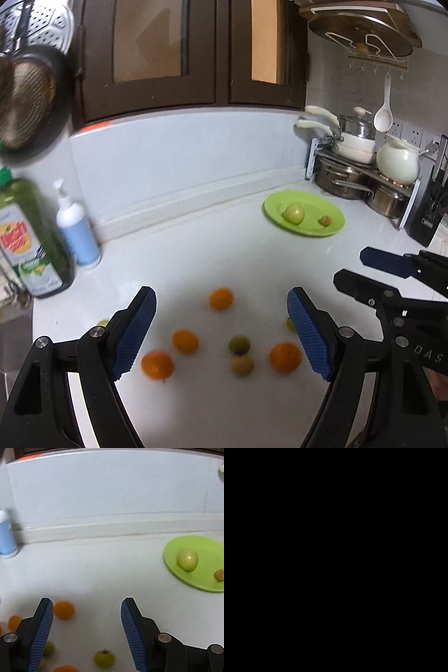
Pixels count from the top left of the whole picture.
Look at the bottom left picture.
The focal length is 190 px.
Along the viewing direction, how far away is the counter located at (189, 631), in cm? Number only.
28.5
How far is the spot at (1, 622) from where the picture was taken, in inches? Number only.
11.5
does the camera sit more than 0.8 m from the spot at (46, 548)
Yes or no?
No
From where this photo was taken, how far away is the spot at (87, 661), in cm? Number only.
24.7
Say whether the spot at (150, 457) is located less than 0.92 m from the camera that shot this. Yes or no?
Yes
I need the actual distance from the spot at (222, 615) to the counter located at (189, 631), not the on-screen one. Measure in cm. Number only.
8.5
